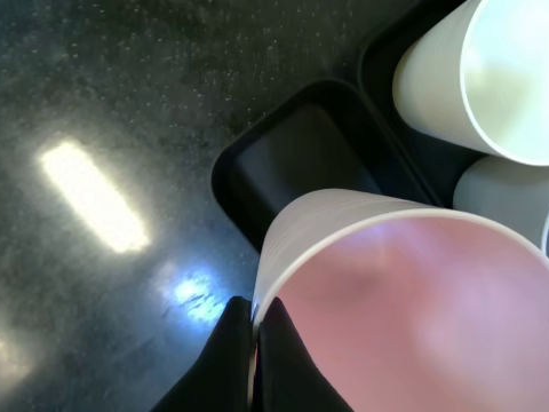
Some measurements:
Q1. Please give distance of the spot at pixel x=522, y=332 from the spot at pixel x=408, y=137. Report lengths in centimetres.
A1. approx. 13 cm

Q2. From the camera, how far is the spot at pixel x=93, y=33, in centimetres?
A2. approx. 20 cm

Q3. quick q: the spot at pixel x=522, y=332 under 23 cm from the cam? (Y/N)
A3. Y

